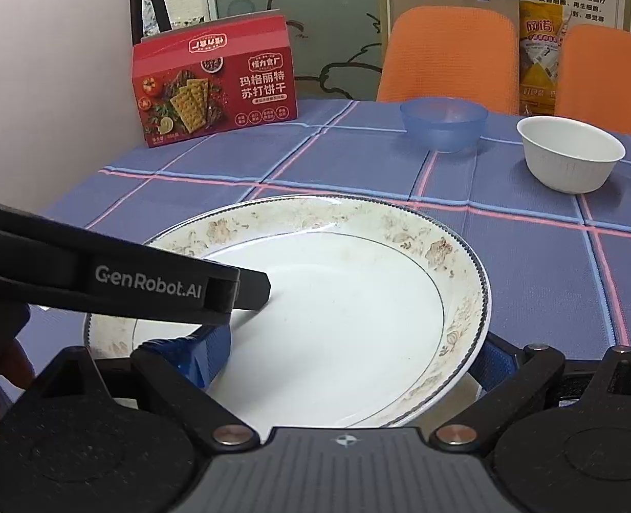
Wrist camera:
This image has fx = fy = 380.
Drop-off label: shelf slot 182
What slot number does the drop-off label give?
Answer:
The drop-off label gives slot number 182.
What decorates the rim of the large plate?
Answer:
The rim has a faded brownish floral pattern with a dark patterned edge.
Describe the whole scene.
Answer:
A black gripper is at a large white plate on a table covered with a blue checked cloth. Farther back on the table are a red cracker box, a translucent blue bowl and a white bowl. Orange chairs and a yellow snack bag are behind the table.
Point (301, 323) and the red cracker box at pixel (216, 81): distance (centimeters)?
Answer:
Approximately 42.7 cm
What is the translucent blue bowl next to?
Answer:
A white bowl
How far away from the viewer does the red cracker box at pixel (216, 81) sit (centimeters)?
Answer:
Approximately 47.1 cm
